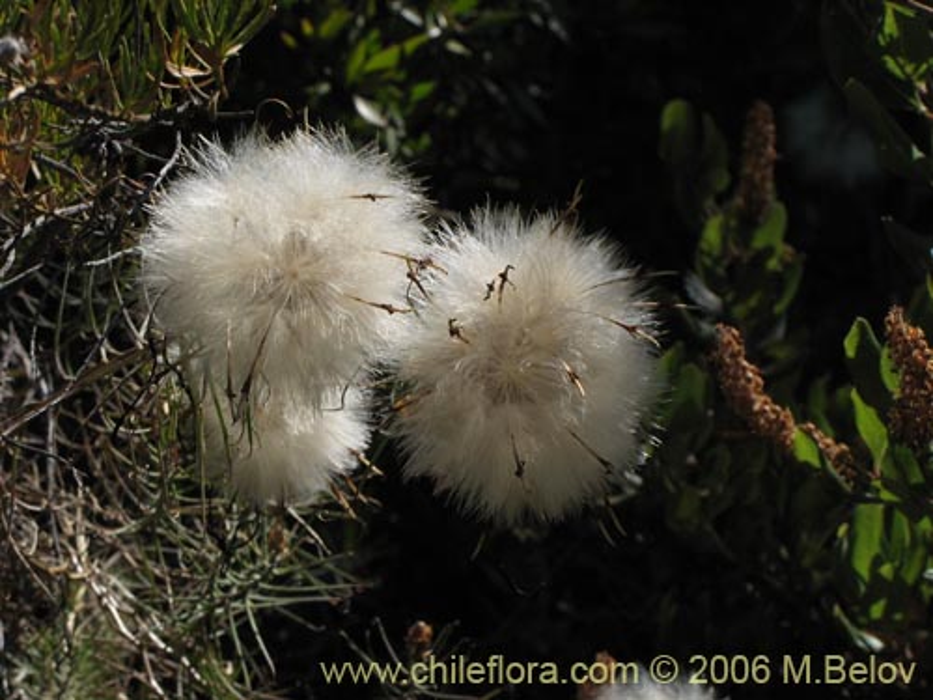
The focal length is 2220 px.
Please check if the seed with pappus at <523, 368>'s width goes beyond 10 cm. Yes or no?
No.

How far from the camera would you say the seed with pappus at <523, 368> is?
34.2 cm.

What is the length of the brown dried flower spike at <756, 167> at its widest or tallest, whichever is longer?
2.5 cm.

